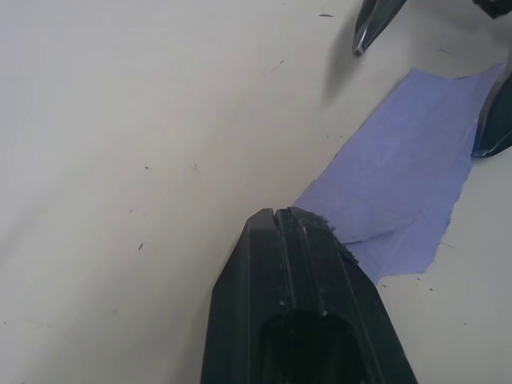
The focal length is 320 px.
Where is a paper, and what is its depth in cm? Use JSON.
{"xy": [388, 191], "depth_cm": 10.7}
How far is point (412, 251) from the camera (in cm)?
9.9
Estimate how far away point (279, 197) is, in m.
0.109
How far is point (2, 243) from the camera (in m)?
0.101
